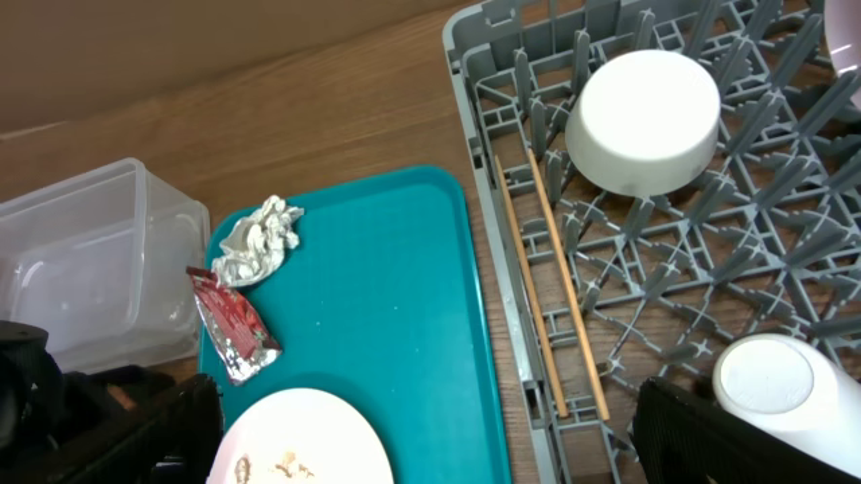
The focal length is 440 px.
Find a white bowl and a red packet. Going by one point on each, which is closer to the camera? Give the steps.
White bowl: at (641, 128), depth ≈ 32.5 cm
Red packet: at (246, 344), depth ≈ 42.7 cm
Comparison: 32.5 < 42.7
Closer to the camera: white bowl
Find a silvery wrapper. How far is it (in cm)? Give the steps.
Position in the image: (261, 237)
Opposite edges: (225, 284), (289, 206)
Span in the image = √((289 − 225)² + (284 − 206)²) = 101 px
True span ≈ 10.5 cm
Distance = focal length × true span / span in the image = 440 × 10.5 / 101 = 45.7 cm
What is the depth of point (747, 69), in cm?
39.1
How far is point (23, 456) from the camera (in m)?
0.26
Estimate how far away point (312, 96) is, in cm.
55.5
